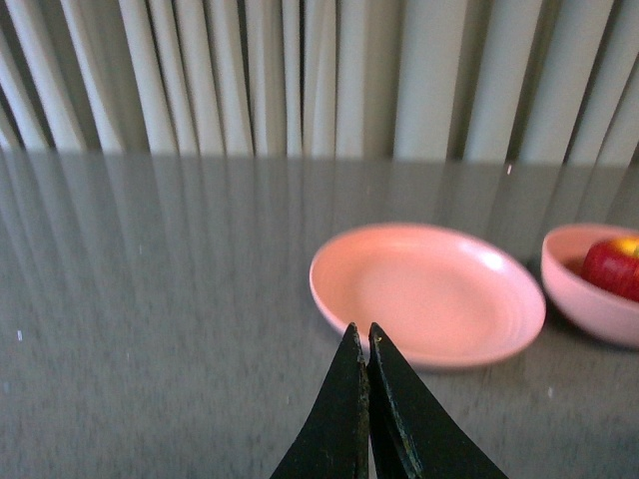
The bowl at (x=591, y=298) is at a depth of 285 millimetres.
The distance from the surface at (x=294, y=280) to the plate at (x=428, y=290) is 127 millimetres.
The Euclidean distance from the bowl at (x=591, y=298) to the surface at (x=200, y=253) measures 354 millimetres.
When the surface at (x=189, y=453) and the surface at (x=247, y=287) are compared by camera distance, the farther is the surface at (x=247, y=287).
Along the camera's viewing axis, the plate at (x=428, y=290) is 367 millimetres out.
